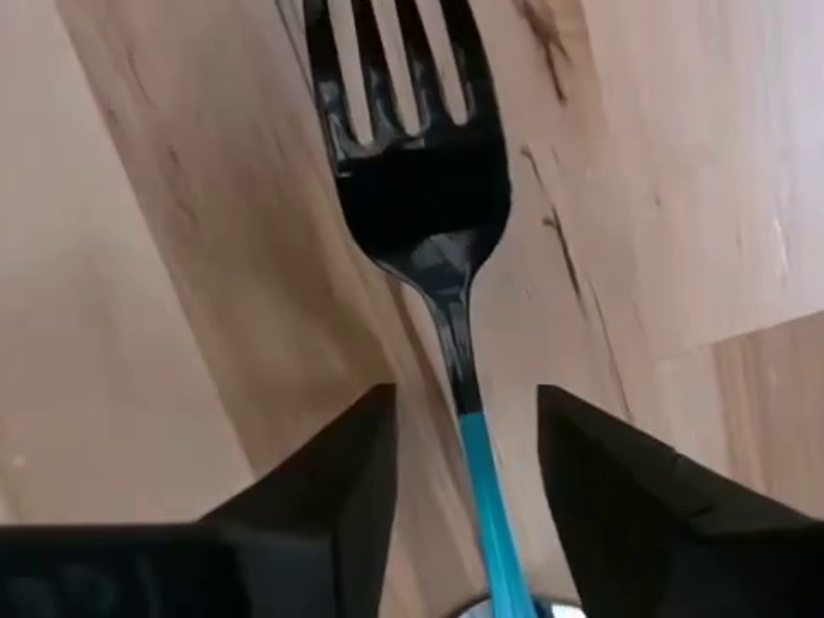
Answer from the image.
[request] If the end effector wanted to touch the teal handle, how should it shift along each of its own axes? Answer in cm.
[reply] 0.5 to the right; 2.4 down; 1.2 back
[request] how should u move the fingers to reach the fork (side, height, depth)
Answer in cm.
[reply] 1.0 to the left; 4.4 up; 0.3 back
